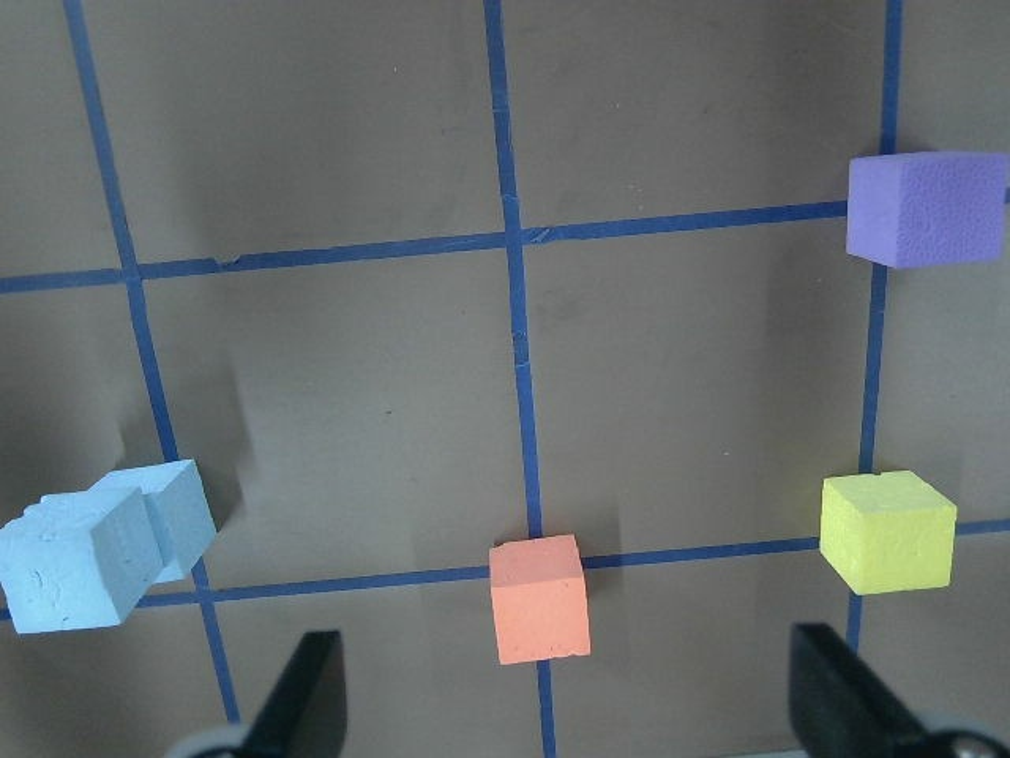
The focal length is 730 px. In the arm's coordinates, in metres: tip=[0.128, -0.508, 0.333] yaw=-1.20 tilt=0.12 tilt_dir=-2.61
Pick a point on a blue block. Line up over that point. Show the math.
Blue block: at (169, 485)
Spot straight below the gripper: (516, 349)
Error right in the picture ≈ -0.221 m
Error up in the picture ≈ -0.075 m
Picture right, in the arm's axes = (cos(yaw), sin(yaw)) = (cos(-1.20), sin(-1.20)) = (0.362, -0.932)
Picture up, in the arm's axes = (-sin(yaw), cos(yaw)) = (0.932, 0.362)
Move = error right * picture right + error up * picture up = -0.221 * (0.362, -0.932) + (-0.075) * (0.932, 0.362) = (-0.150, 0.179) m
Goal = tip + move = (0.128, -0.508) + (-0.150, 0.179) = (-0.022, -0.329) m
Distance to move = sqrt((-0.150)^2 + 0.179^2) = 0.234 m
Lined up before moving (within 0.02 m)? 0.234 >= 0.02, so no
